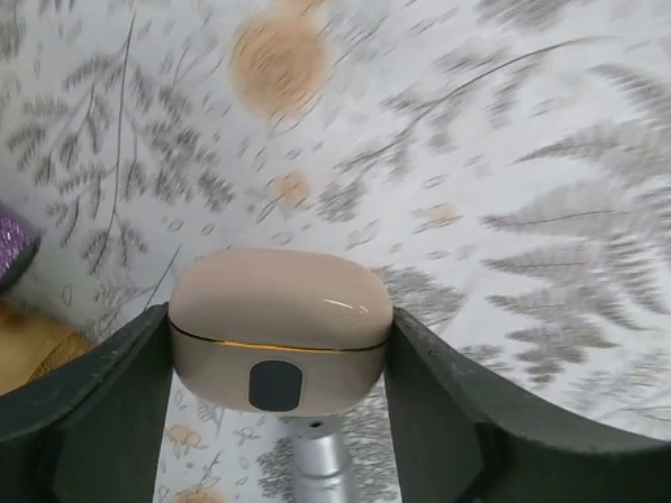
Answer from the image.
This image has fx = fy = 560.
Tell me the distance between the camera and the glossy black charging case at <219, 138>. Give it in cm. No glossy black charging case visible.
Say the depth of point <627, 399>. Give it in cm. Approx. 27.4 centimeters.
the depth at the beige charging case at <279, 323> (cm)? Approx. 12.2 centimeters.
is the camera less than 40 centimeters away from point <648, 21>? Yes.
